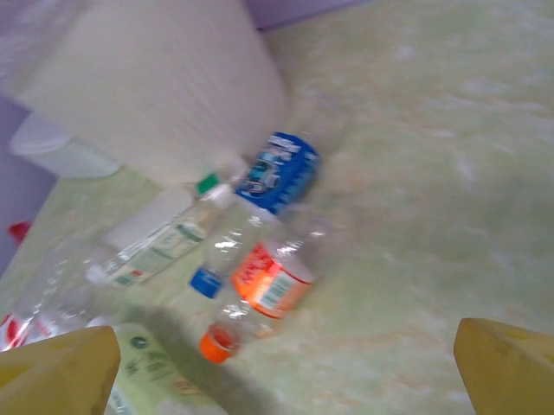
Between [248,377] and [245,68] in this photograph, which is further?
[245,68]

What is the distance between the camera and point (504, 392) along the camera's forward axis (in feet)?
0.242

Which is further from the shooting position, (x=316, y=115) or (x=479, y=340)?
(x=316, y=115)

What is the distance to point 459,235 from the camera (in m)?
0.265

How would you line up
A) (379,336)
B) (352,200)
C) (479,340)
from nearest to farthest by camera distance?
(479,340), (379,336), (352,200)

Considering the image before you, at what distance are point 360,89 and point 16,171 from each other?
0.673 m

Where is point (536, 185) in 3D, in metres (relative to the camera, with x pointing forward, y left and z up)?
(0.256, -0.197, 0.017)

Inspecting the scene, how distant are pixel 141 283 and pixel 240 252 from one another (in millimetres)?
171

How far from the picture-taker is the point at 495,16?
346mm

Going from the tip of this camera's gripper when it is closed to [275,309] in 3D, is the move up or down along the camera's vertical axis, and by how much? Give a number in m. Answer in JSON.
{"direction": "down", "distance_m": 0.045}

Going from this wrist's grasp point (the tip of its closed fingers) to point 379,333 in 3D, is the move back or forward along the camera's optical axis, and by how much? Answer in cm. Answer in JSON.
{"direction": "forward", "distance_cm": 16.7}

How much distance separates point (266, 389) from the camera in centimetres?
28.0

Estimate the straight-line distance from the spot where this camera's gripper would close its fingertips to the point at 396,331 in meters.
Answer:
0.193

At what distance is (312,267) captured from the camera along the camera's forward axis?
0.943 ft

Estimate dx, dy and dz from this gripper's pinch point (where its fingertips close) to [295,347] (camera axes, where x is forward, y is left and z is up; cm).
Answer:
(19.2, -1.2, -8.2)

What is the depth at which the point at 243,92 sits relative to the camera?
0.349 m

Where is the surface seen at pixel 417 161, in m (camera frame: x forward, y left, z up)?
(0.312, -0.128, 0.044)

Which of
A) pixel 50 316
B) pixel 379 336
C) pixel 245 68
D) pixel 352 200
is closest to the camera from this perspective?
pixel 379 336

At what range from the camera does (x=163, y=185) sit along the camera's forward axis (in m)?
0.413

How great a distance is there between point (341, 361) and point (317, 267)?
8.2 cm

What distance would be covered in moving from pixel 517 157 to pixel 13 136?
766 mm

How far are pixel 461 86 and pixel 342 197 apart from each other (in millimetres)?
159

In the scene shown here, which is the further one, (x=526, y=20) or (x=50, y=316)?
(x=50, y=316)

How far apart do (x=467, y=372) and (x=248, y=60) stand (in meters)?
0.340

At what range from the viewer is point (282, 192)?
0.316 metres

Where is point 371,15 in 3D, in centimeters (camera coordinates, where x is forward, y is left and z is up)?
(44.0, -12.2, 25.3)

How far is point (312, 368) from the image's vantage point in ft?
0.888
